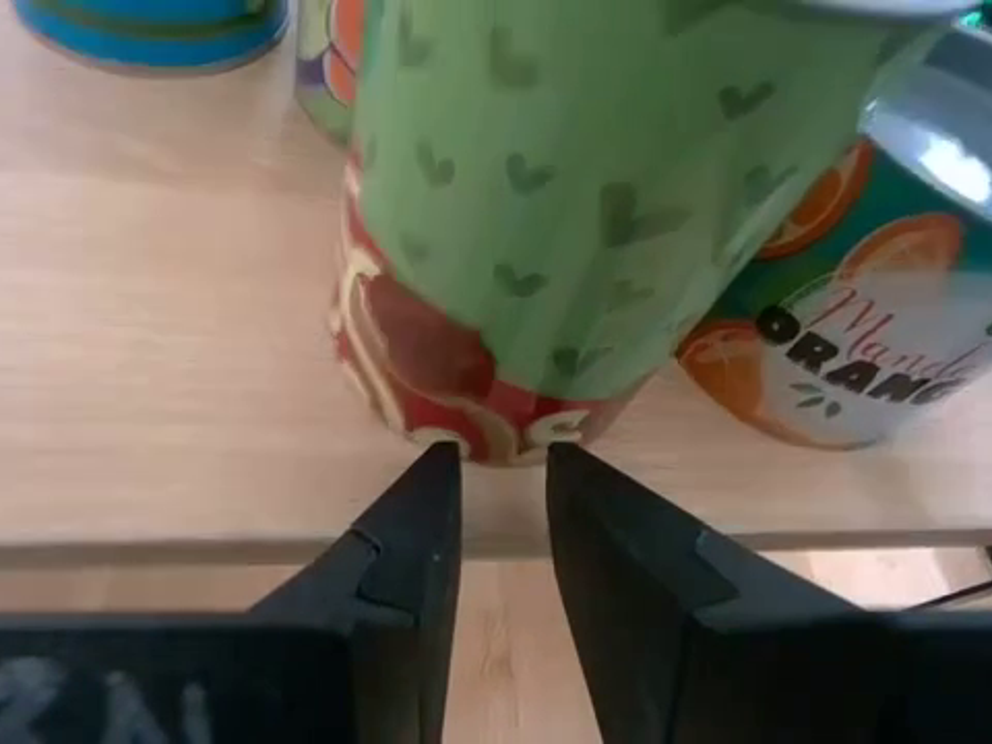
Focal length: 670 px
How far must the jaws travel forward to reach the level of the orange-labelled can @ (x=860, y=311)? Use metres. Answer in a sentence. The along-axis distance from the fingertips to the orange-labelled can @ (x=860, y=311) works out to 0.007 metres.
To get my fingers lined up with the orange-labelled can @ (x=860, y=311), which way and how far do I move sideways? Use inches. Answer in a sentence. Measured left/right from the fingertips, the orange-labelled can @ (x=860, y=311) sits 2.2 inches right.
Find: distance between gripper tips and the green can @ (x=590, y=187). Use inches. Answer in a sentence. The straight-line distance between the gripper tips and the green can @ (x=590, y=187) is 2.2 inches.
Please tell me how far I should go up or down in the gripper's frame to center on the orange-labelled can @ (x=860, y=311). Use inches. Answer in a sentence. In gripper coordinates, the vertical correction needed to align with the orange-labelled can @ (x=860, y=311) is 1.1 inches up.
